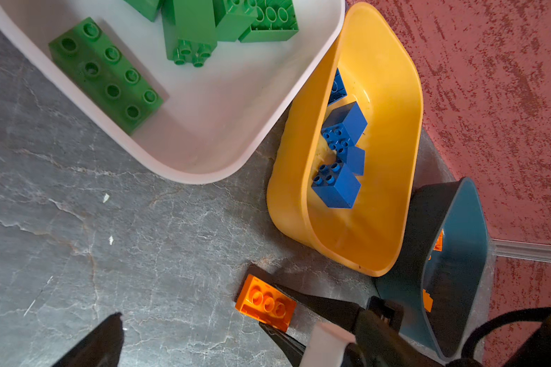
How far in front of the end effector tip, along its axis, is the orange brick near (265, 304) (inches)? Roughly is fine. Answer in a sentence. The forward offset of the orange brick near (265, 304) from the gripper's fingertips along the gripper's pointing direction is 4 inches.
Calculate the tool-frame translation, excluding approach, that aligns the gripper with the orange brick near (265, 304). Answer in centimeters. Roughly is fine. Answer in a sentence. The sideways and vertical offset from the gripper's axis to the orange brick near (265, 304) is 3 centimeters right and 11 centimeters down.
